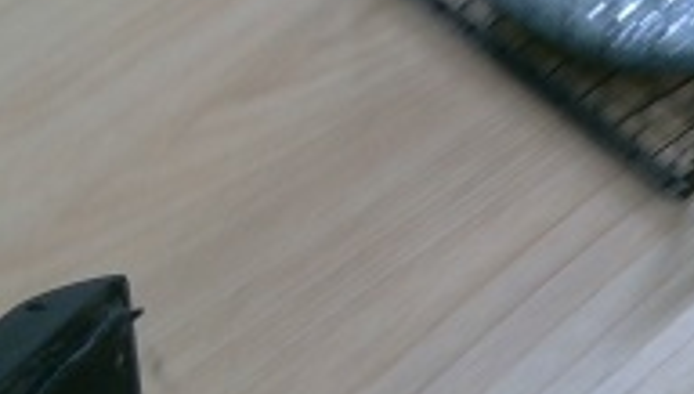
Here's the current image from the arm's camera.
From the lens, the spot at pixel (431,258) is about 211 mm away.
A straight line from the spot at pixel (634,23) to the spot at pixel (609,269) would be 67 mm long.
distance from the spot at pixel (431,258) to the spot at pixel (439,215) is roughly 14 mm
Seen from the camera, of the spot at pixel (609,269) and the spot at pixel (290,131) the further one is the spot at pixel (290,131).
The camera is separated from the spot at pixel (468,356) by 193 mm.
